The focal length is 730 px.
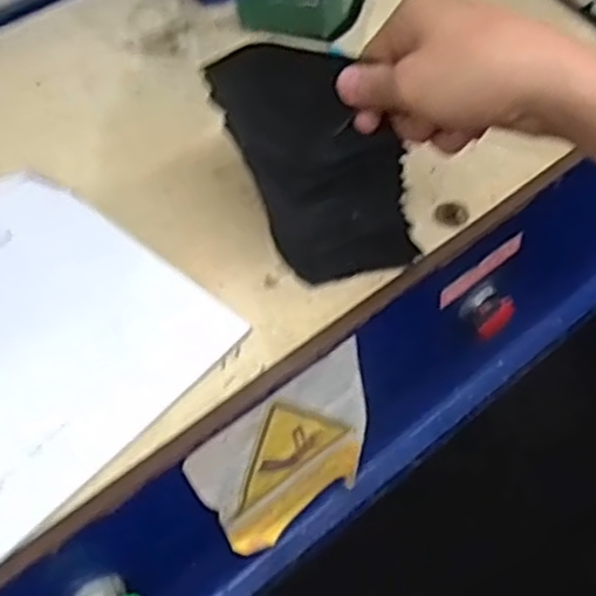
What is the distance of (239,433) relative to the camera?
44.3 centimetres

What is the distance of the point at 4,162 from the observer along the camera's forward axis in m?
0.582

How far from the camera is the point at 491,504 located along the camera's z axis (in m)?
0.710

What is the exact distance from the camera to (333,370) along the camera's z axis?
1.541ft

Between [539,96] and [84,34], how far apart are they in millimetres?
457

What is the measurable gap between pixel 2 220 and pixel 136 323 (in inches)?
4.75

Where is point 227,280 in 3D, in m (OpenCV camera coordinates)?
(-0.042, -0.009, 0.496)

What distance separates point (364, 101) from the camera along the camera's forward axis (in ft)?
1.344

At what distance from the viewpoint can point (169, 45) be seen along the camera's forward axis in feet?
2.149

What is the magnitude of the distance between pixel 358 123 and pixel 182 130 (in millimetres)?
209

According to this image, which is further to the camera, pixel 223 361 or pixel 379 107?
pixel 223 361

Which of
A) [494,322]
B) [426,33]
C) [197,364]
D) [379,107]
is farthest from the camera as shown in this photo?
[494,322]

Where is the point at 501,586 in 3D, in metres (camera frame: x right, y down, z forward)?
(0.202, 0.288, 0.683)

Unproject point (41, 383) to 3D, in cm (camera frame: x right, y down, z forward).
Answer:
(-14.5, 5.2, 45.7)

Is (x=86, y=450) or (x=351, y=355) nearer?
(x=86, y=450)

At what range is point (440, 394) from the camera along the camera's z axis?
2.011 feet

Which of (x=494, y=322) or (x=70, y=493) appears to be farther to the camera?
(x=494, y=322)

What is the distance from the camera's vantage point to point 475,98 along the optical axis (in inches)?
13.79

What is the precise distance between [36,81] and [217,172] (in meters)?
0.182

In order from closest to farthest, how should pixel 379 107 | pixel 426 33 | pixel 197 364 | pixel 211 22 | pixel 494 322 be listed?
pixel 426 33, pixel 379 107, pixel 197 364, pixel 494 322, pixel 211 22

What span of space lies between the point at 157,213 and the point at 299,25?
211mm

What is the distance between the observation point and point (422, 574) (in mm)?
697

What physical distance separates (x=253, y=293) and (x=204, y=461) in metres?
0.114
